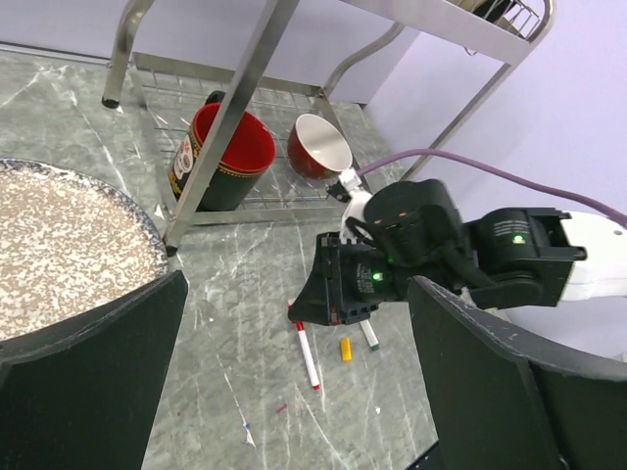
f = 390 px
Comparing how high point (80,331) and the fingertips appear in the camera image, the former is lower.
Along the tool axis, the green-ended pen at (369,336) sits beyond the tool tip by 0.161 m.
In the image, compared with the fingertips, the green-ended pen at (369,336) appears lower.
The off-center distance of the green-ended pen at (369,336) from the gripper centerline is 0.087 m to the right.
